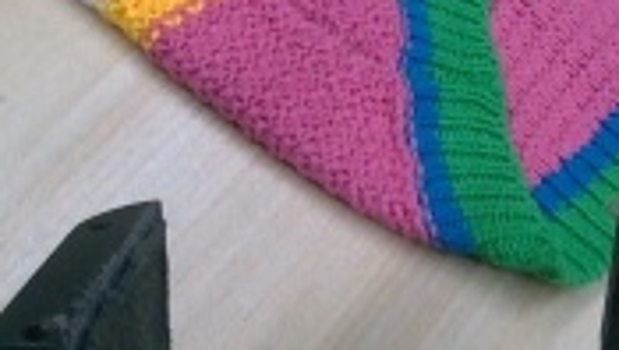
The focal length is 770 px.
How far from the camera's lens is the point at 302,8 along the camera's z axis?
0.555 feet

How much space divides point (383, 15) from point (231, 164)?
4.9cm

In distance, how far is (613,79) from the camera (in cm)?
18.0

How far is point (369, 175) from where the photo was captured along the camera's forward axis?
0.152 metres

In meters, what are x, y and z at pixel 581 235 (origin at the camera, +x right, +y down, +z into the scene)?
(0.056, 0.012, 0.157)

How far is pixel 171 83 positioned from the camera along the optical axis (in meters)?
0.163

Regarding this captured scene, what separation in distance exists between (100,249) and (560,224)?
4.10 inches

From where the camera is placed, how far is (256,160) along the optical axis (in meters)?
0.156

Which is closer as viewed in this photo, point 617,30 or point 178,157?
point 178,157

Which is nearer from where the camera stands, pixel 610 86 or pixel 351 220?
pixel 351 220

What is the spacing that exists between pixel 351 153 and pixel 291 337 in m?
0.039

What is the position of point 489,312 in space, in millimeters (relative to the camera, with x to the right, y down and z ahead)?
(35, 27, 148)

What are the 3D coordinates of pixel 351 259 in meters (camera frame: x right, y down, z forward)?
(0.008, 0.017, 0.149)

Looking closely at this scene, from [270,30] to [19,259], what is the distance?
0.228 ft

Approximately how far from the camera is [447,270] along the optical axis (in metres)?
0.151

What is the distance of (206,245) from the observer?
0.478ft

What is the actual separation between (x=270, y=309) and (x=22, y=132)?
2.35 inches

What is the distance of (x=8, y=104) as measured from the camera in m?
0.154

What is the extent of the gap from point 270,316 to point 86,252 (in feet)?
0.204

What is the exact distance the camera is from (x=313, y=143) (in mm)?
154
